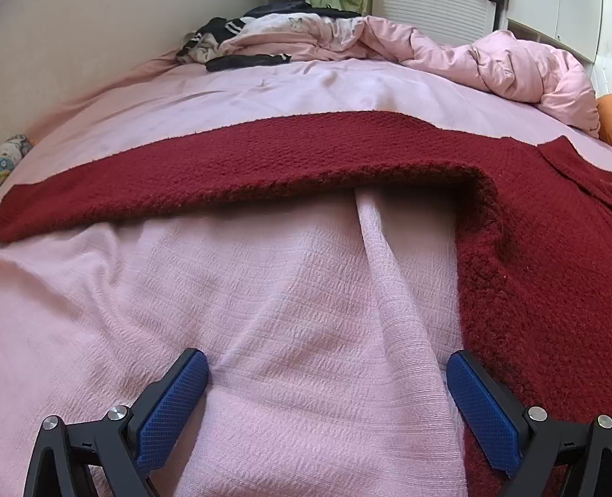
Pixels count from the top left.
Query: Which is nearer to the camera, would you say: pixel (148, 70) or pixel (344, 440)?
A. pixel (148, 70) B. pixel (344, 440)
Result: B
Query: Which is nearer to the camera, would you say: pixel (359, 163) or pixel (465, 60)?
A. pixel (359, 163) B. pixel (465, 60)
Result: A
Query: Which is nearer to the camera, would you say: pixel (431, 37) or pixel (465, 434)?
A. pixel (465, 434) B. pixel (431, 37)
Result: A
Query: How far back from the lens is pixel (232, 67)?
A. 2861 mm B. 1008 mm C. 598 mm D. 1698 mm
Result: C
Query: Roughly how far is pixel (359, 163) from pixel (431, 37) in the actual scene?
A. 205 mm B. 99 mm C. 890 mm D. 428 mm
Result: C
